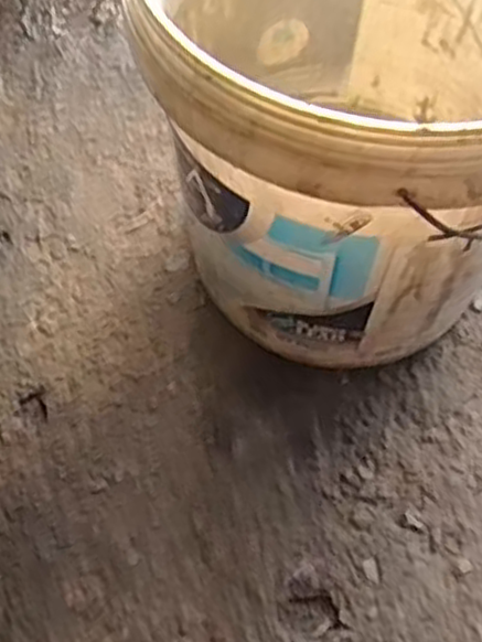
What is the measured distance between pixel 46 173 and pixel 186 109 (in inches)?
14.93

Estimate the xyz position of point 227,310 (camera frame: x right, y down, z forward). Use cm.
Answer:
(-1.1, -1.1, 66.2)

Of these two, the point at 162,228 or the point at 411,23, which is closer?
the point at 411,23

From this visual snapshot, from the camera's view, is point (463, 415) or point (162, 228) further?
point (162, 228)

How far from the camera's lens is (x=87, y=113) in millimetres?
785

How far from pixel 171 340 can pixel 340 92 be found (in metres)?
0.276

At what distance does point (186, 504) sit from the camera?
613mm

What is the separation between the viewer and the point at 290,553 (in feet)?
1.973

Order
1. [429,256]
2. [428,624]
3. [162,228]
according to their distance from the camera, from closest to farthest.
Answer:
[429,256]
[428,624]
[162,228]

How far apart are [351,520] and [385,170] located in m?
0.313

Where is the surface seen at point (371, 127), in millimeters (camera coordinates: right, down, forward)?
(60, -89, 362)

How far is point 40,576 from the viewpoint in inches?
23.25

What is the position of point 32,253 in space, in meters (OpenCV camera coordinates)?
(-0.183, -0.062, 0.715)

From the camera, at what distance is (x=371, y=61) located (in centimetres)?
69.4

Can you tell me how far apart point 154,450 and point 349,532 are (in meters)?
0.153

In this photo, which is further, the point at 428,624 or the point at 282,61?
the point at 282,61

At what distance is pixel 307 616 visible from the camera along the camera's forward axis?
0.584 metres

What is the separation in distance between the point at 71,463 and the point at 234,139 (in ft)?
1.072

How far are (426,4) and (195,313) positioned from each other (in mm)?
316

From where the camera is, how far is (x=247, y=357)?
2.176ft

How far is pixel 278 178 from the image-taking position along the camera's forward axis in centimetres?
40.0

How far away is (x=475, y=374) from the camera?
0.661m

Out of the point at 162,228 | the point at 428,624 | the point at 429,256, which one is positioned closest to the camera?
the point at 429,256
